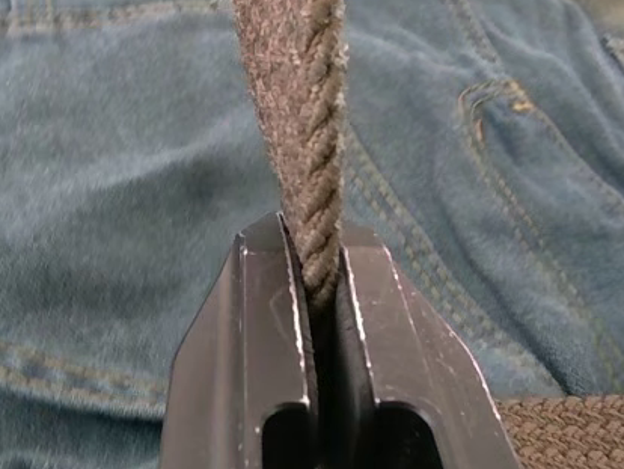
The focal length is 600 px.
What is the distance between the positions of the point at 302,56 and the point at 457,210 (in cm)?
12.6

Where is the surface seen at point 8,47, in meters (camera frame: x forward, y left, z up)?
(0.172, 0.094, 0.058)

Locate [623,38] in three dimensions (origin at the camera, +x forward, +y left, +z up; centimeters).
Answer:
(29.8, -15.2, 9.6)

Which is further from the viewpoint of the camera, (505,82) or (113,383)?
(505,82)

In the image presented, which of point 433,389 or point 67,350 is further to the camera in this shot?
point 67,350

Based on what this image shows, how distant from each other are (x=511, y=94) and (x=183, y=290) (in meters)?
0.15

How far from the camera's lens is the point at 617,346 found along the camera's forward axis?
16.7 cm

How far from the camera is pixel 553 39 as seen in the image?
27.1 centimetres

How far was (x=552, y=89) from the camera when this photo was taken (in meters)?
0.24

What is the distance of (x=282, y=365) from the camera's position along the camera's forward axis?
0.06 metres

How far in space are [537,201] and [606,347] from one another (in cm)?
5.0

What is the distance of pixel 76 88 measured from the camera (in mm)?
170

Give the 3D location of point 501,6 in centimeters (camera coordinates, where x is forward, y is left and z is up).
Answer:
(27.3, -8.6, 10.4)

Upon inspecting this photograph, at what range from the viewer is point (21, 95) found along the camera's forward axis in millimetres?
161

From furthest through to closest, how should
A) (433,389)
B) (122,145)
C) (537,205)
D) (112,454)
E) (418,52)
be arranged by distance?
(418,52), (537,205), (122,145), (112,454), (433,389)

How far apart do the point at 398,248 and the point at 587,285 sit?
0.182 ft

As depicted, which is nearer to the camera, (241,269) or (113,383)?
(241,269)

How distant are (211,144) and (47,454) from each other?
3.67 inches

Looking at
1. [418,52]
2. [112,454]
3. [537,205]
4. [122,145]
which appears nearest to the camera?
[112,454]

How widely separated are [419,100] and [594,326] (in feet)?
0.30

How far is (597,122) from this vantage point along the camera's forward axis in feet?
0.75

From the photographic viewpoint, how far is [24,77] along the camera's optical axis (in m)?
0.17

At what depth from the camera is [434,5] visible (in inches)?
10.09
